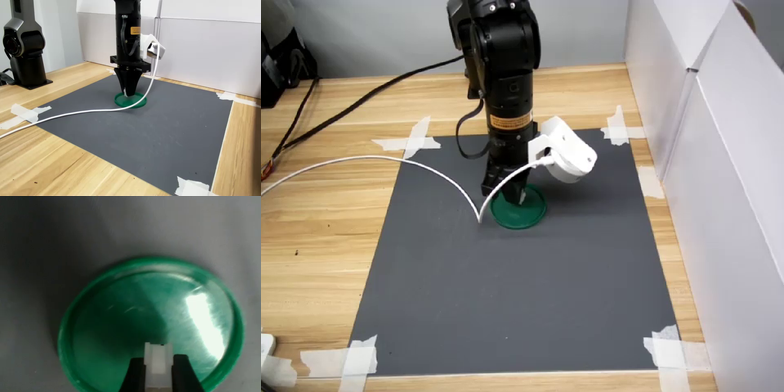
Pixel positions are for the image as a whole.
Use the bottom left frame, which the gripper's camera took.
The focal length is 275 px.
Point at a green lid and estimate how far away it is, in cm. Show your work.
Position in the image: (114, 324)
Endpoints: (57, 341), (241, 316)
Span in pixels = √((241 - 57)² + (341 - 316)²) = 186 px
Physical span ≈ 8.2 cm
Depth = focal length × physical span / span in pixels = 275 × 8.2 / 186 = 12.1 cm
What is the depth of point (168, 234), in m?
0.107
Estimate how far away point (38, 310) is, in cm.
11.9
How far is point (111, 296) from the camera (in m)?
0.116
